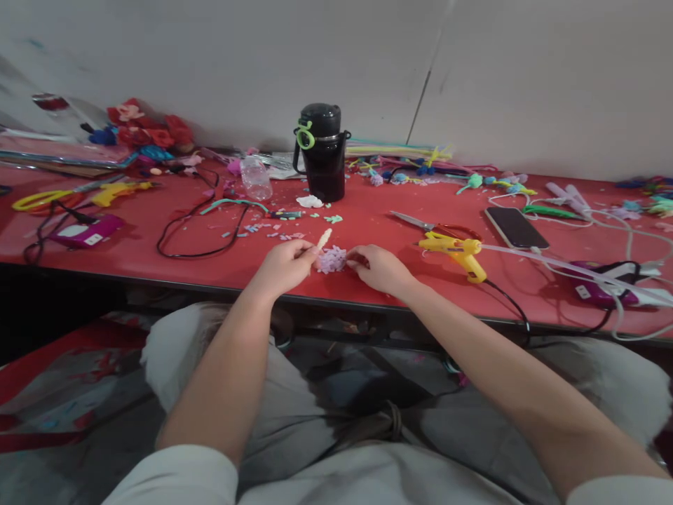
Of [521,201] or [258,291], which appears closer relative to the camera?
[258,291]

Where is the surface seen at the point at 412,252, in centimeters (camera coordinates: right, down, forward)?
(14.9, -0.1, 43.5)

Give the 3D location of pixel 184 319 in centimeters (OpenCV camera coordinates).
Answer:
(-20.8, 12.3, 32.1)

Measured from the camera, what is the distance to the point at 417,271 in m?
0.41

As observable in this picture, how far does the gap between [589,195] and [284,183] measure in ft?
2.71

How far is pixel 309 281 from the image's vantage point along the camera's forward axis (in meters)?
0.40

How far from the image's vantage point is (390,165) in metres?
0.64

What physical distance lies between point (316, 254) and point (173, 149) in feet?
2.36

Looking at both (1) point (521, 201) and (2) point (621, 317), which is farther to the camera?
(1) point (521, 201)

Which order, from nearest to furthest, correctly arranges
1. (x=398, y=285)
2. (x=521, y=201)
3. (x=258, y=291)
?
(x=258, y=291), (x=398, y=285), (x=521, y=201)

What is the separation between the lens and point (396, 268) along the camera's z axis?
1.049 feet

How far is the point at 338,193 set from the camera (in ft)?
1.77

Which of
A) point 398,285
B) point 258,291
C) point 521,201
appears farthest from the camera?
point 521,201

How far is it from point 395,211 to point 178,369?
521 mm

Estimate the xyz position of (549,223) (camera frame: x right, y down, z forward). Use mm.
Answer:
(489, -86, 496)

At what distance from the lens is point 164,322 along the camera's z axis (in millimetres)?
326

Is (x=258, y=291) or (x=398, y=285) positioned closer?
(x=258, y=291)

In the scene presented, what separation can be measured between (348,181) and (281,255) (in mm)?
432

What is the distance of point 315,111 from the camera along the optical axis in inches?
15.97

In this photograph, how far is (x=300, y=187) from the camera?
60.8 centimetres

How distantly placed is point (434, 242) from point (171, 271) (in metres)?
0.46

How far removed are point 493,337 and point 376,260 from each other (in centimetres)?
18.2

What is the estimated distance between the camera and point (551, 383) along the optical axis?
21.2cm
